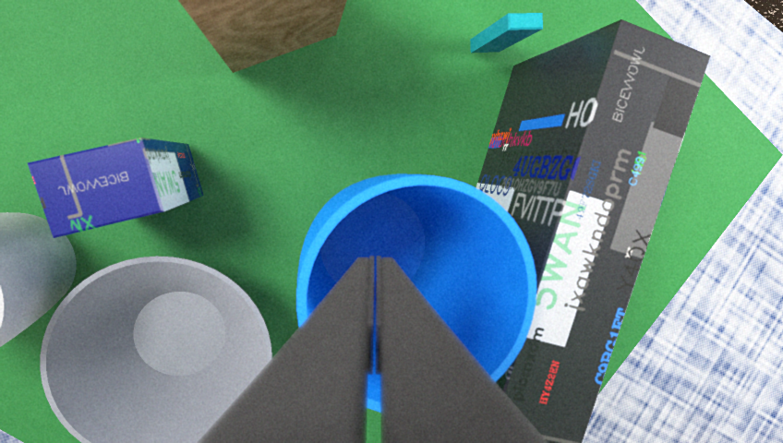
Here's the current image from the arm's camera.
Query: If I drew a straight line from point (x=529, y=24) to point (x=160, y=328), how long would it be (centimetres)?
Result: 24
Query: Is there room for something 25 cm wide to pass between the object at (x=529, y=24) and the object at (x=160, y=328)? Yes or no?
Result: no
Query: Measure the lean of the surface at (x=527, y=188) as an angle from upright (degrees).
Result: 0
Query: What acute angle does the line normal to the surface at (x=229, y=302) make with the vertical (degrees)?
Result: 59
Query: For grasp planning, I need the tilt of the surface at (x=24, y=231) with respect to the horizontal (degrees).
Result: 87
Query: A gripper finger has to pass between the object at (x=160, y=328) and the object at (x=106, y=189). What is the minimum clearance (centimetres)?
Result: 2
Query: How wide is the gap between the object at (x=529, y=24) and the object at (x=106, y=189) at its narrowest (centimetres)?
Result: 16
